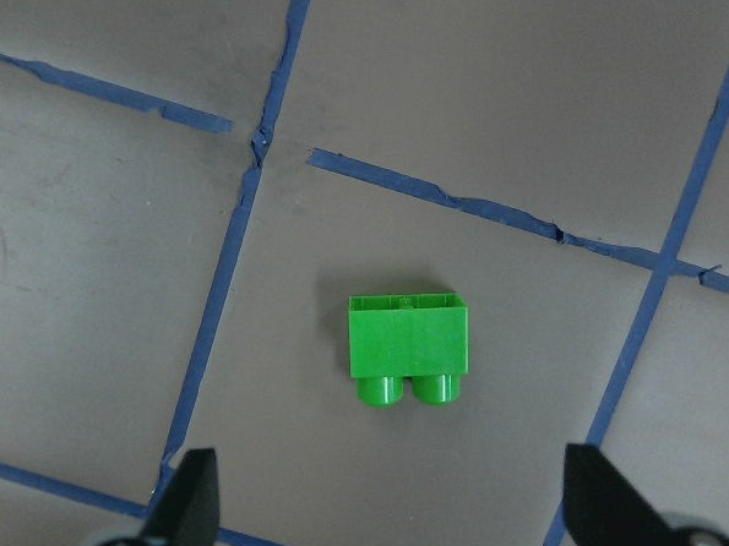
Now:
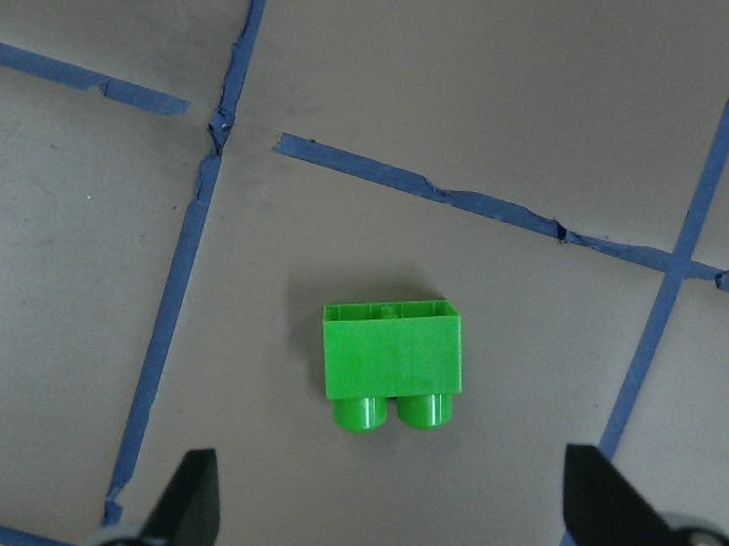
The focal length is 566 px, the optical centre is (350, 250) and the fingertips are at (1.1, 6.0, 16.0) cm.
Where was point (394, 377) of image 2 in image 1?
[409, 359]
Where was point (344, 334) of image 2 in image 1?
[367, 322]
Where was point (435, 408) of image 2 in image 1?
[445, 386]
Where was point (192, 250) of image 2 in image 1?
[236, 248]
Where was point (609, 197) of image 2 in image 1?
[602, 204]
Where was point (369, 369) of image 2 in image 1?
[388, 352]
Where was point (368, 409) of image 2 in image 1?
[386, 387]
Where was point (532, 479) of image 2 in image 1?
[532, 451]
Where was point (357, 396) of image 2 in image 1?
[377, 375]
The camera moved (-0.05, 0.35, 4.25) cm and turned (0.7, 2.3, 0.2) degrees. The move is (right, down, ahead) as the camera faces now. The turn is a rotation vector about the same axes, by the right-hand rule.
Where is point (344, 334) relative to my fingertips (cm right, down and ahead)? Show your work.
Same point in image 1: (367, 322)
Lens distortion: small
With the camera's turn undone = (367, 322) rotated by (-0.7, -2.3, -0.2) degrees = (345, 329)
Shift in y = 329 - 334 = -5 px, too small to triangulate
Estimated depth: about 25.4 cm
Right of the camera = (x - centre x) * depth / focal length = (344 - 350) * 25.4 / 566 = -0.3 cm
Down from the camera = (y - centre y) * depth / focal length = (334 - 250) * 25.4 / 566 = 3.8 cm
From the fingertips = (right, down, depth) - fingertips = (-0.3, 3.8, 25.4) - (1.1, 6.0, 16.0) = (-1.4, -2.2, 9.4) cm
If I closed now, would that point be between the fingertips? no
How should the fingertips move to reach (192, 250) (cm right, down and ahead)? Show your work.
Same point in image 1: (236, 248)
Lens distortion: small
With the camera's turn undone = (236, 248) rotated by (-0.7, -2.3, -0.2) degrees = (212, 255)
Shift in x = 212 - 192 = 20 px
Pixels from centre = 212 - 350 = -138 px
Depth = (focal length * move right - pixels from centre * move ahead) / shift = (566 * (-0.05) - (-138) * 4.25) / 20 = (-28.3 - (-586.5)) / 20 = 558.2 / 20 = 27.9 cm
Right of the camera = (x - centre x) * depth / focal length = (192 - 350) * 27.9 / 566 = -7.8 cm
Down from the camera = (y - centre y) * depth / focal length = (250 - 250) * 27.9 / 566 = 0.0 cm
From the fingertips = (right, down, depth) - fingertips = (-7.8, 0.0, 27.9) - (1.1, 6.0, 16.0) = (-8.9, -6.0, 11.9) cm
If I closed now, would that point be between the fingertips? no
